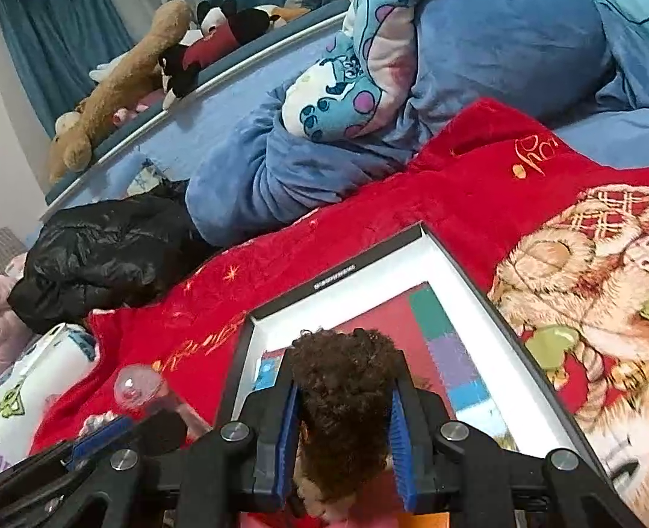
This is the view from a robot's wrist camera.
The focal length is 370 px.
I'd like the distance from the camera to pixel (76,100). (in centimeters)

155.7 cm.

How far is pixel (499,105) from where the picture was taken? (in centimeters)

43.2 cm.

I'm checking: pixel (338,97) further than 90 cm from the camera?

No.

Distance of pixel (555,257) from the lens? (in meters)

0.247 m.

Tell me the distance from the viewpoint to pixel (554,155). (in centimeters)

37.0 cm.

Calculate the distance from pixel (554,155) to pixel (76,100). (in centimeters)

217.1 cm.

